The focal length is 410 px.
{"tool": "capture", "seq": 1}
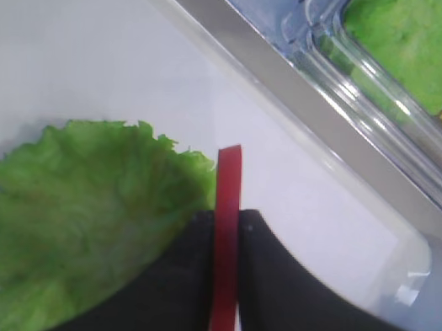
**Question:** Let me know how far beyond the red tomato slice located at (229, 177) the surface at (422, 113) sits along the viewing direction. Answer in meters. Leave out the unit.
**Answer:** 0.060

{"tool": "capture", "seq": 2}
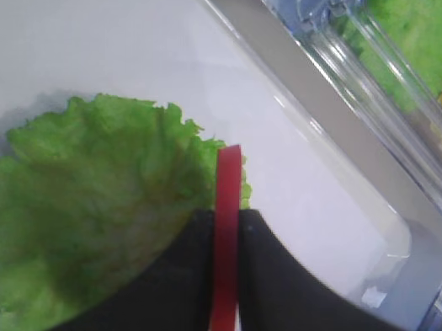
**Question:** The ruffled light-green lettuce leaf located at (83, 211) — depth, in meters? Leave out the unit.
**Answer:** 0.146

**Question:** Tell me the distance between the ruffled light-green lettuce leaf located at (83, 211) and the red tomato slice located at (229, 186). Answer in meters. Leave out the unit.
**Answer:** 0.057

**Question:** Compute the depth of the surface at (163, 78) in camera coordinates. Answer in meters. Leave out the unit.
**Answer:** 0.204

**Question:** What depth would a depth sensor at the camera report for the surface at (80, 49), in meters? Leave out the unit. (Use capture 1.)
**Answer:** 0.204

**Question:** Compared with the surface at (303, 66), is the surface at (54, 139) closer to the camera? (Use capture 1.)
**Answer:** Yes

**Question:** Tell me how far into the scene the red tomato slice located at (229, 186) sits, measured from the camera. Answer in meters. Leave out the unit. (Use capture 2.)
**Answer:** 0.122

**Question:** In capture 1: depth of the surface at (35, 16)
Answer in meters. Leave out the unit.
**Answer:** 0.198

